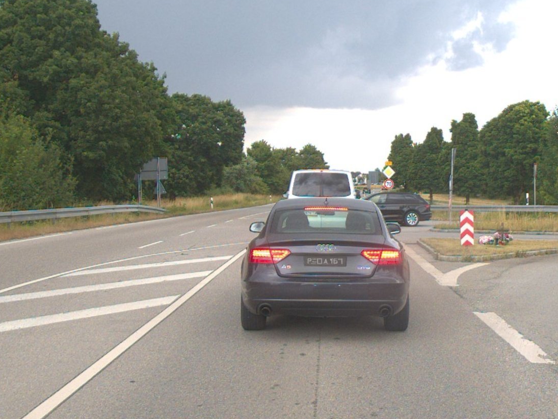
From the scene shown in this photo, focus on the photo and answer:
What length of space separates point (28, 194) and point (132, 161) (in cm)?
1748

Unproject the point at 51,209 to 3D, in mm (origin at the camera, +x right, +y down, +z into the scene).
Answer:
(-9284, -11, 34685)

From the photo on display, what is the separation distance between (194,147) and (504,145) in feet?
91.9

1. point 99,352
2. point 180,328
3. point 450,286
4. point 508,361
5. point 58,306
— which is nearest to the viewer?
point 508,361

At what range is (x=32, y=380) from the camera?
6.81m

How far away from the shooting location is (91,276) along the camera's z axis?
1443 centimetres

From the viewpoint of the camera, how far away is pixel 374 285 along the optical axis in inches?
313

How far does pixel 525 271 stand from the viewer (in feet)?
49.9

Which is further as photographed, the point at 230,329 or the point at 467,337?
the point at 230,329

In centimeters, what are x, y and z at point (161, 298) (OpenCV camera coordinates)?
(-162, 117, 1166)

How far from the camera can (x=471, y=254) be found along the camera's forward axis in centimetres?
1773

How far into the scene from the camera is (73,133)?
43525mm

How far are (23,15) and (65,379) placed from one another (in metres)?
42.1

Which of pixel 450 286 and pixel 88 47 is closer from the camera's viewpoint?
pixel 450 286

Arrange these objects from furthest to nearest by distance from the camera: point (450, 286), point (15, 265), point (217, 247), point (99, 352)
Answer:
point (217, 247) → point (15, 265) → point (450, 286) → point (99, 352)

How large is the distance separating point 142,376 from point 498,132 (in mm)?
68157

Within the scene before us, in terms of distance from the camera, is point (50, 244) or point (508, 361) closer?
point (508, 361)

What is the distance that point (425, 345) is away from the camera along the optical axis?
8080mm

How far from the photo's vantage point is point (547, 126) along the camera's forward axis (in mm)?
68367

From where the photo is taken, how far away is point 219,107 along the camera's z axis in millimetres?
79294

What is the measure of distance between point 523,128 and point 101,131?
3965cm

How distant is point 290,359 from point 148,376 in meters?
1.37

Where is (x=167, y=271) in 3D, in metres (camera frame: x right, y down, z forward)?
(-2.01, 1.08, 15.20)
